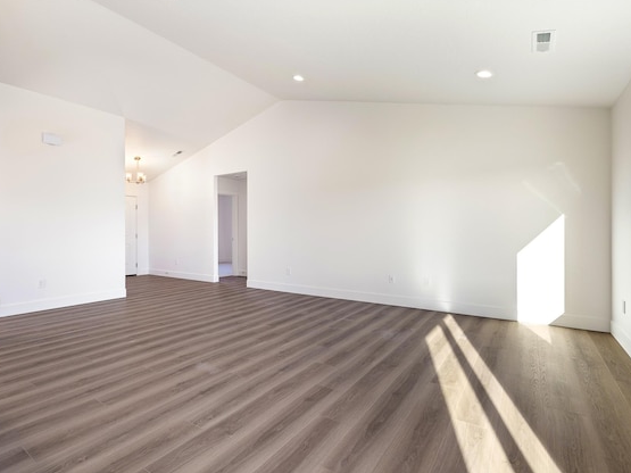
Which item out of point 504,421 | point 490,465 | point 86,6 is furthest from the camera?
point 86,6

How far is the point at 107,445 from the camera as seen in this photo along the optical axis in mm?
1949

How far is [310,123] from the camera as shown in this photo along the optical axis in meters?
6.38

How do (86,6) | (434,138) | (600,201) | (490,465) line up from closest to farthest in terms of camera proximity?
(490,465) < (86,6) < (600,201) < (434,138)

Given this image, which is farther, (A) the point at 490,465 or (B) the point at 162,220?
(B) the point at 162,220

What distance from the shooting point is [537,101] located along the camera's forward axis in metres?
4.34

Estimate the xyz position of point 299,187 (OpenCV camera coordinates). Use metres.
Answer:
(-0.30, -0.92, 6.55)

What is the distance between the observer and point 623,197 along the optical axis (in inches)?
145

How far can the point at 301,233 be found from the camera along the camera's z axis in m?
6.54

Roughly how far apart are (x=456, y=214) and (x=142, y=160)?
680 centimetres

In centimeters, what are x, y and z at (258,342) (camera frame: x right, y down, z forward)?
(-60, 112, 374)

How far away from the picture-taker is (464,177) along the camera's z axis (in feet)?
16.5

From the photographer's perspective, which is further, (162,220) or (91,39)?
(162,220)

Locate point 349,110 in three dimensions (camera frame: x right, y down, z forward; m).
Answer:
(0.57, -2.12, 5.97)

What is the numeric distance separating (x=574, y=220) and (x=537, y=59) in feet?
7.27

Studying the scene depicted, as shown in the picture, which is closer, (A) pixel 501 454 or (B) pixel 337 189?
(A) pixel 501 454

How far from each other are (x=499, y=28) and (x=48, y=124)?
585 centimetres

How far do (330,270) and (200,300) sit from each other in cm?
227

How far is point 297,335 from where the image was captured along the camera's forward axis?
400 cm

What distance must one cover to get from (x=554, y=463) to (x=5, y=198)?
6.39 m

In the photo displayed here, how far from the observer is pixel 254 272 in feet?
23.7

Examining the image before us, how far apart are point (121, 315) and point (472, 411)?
452cm

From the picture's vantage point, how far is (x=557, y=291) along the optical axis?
452 cm
